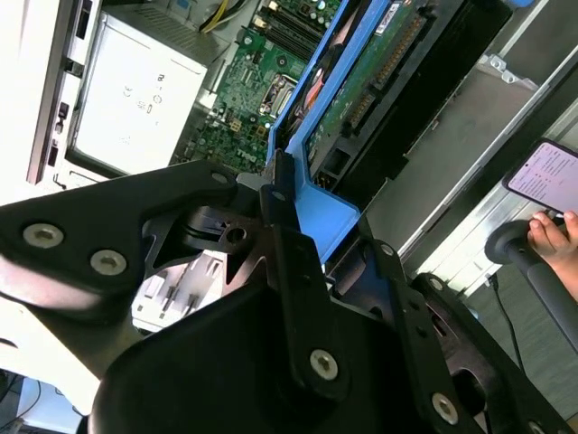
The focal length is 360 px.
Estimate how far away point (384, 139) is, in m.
0.125
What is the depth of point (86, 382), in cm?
6.0
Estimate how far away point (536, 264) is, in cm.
50.2
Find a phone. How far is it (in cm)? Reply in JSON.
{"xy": [546, 176], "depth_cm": 48.7}
